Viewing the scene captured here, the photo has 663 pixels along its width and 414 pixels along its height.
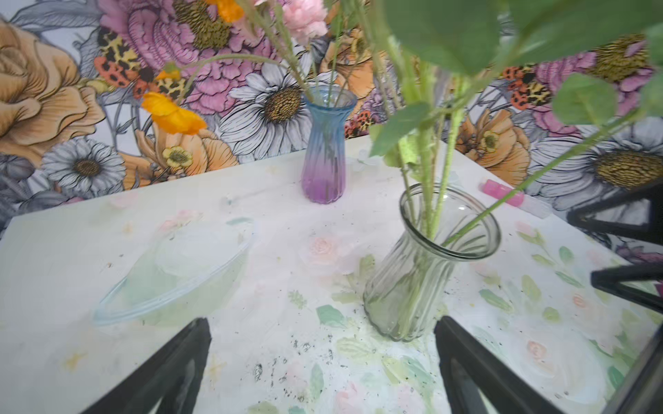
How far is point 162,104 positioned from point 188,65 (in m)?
0.265

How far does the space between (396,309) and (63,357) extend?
45.2cm

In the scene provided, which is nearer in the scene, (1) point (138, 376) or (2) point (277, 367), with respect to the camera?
(1) point (138, 376)

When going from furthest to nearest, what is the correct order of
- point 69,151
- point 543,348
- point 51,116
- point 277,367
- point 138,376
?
1. point 69,151
2. point 51,116
3. point 543,348
4. point 277,367
5. point 138,376

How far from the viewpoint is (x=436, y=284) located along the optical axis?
10.65 inches

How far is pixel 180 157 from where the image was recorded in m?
0.578

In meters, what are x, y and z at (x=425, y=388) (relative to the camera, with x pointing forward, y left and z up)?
(0.314, -0.139, -0.240)

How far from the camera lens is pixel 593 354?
0.357 metres

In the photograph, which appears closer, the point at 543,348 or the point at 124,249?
the point at 543,348

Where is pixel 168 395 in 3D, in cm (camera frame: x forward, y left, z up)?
(7.8, 5.2, -6.2)

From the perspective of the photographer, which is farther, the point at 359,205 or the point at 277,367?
the point at 359,205

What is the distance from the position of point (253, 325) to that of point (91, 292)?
269 mm

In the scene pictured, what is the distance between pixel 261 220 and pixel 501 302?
1.545 ft

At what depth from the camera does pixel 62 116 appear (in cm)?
43.3

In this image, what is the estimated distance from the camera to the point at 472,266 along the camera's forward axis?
45.3 cm

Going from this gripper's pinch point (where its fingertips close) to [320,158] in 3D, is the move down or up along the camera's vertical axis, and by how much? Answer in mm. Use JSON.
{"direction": "up", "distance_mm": 131}

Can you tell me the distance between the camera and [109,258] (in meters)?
0.417

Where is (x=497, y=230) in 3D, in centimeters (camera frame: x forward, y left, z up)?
(22.8, -17.2, -2.9)

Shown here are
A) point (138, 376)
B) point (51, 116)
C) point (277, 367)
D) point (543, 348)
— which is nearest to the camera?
point (138, 376)

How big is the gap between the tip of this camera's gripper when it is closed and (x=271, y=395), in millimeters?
283

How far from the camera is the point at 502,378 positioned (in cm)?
6.3

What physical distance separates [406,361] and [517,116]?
0.693 metres

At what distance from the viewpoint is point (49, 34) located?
1.214ft

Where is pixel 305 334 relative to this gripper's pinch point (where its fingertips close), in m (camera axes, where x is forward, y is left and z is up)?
(0.256, 0.026, -0.140)

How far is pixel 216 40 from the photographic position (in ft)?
1.557

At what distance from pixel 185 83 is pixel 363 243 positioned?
0.489 m

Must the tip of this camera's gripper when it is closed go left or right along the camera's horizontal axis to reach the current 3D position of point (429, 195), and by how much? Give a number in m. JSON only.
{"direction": "right", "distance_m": 0.123}
